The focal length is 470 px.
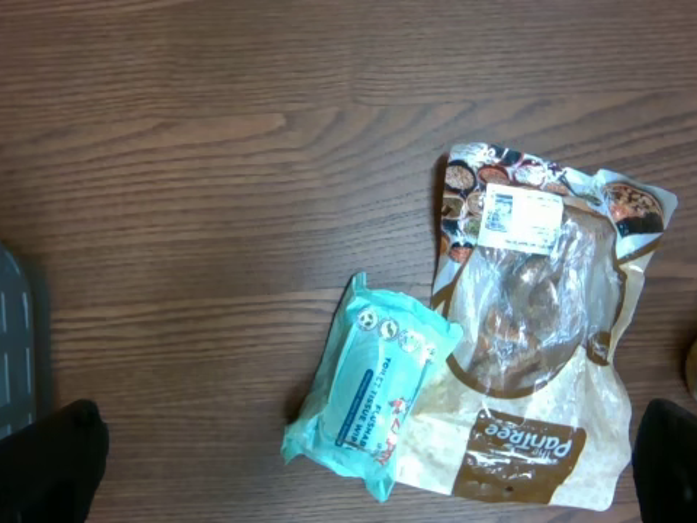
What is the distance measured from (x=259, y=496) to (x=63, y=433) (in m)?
0.27

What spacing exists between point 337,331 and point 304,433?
6.5 centimetres

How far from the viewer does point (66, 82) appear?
1.041ft

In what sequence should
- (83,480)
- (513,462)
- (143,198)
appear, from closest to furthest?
(83,480) → (513,462) → (143,198)

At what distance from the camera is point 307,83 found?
0.33 m

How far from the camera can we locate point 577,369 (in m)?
0.29

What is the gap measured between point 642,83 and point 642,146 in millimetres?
46

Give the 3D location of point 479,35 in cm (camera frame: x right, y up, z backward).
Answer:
(9.3, 16.0, -33.5)

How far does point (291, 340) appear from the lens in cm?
31.6

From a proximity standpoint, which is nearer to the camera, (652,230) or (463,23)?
(652,230)

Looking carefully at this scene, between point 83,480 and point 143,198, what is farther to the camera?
point 143,198

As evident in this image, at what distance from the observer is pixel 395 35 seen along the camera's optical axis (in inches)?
13.05

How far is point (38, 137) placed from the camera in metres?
0.31

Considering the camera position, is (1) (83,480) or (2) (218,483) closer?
(1) (83,480)

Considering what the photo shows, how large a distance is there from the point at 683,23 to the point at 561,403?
28.8cm

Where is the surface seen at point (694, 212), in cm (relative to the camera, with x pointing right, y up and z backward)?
(24.6, 3.5, -33.6)

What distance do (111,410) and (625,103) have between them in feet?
1.36

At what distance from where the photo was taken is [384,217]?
1.062 ft

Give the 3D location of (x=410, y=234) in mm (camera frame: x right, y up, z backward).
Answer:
(42, 18, -324)

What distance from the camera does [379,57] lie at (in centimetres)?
33.0

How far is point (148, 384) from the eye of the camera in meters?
0.31

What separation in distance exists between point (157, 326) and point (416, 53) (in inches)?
10.18

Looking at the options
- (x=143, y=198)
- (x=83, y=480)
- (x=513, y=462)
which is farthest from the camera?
(x=143, y=198)
